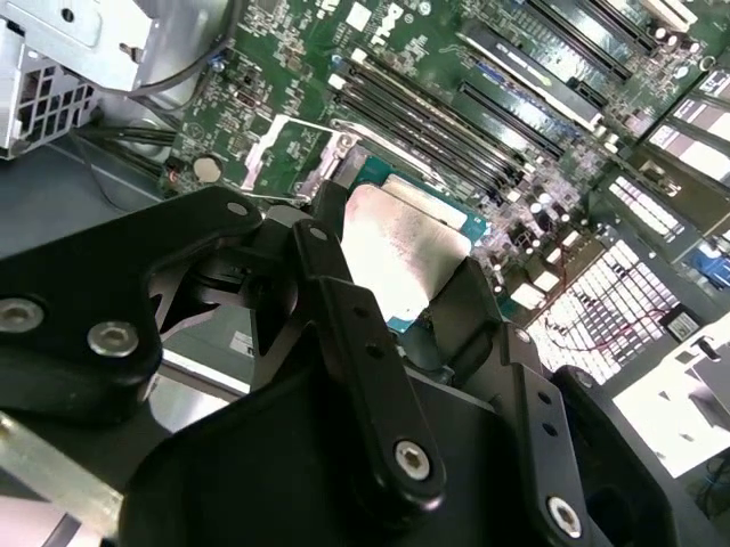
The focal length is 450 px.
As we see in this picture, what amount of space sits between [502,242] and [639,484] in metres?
0.29

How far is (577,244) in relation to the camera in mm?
349

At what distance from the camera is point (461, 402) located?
91 millimetres

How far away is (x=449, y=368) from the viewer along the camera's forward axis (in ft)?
0.45

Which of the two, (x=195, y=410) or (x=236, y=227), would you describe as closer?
(x=236, y=227)

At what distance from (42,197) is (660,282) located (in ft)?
1.28

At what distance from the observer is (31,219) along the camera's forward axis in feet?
0.87

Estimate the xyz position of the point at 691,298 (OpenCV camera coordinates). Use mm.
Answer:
(181, 16, 247)

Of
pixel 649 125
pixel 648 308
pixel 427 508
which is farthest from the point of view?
pixel 649 125

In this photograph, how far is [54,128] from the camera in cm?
29.4

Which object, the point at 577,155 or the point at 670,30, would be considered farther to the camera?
the point at 577,155

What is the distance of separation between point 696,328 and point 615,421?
6.55 inches

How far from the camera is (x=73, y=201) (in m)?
0.30

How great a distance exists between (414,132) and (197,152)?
0.16m

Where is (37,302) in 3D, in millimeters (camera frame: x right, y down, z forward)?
(-47, 5, 65)

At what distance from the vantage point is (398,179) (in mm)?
138

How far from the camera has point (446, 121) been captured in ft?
1.04

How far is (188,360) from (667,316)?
0.862 feet

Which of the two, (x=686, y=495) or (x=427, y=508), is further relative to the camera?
(x=686, y=495)

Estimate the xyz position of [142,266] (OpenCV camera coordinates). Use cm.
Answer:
(-3.9, -0.1, 8.0)

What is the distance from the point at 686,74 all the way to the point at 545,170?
10.3 centimetres

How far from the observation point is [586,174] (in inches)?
13.20

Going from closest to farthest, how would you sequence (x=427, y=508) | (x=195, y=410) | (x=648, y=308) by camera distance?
(x=427, y=508)
(x=648, y=308)
(x=195, y=410)
